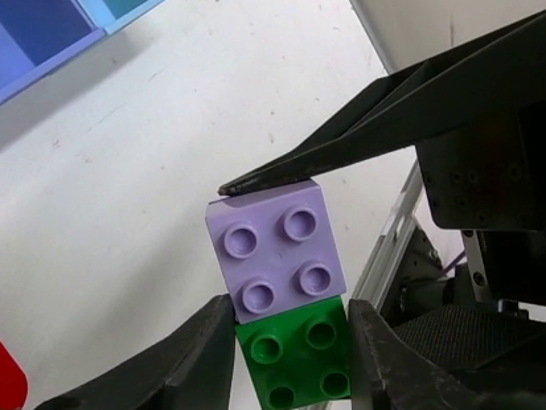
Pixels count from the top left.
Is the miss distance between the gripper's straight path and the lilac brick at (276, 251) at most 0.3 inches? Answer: No.
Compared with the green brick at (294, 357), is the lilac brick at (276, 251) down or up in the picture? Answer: Up.
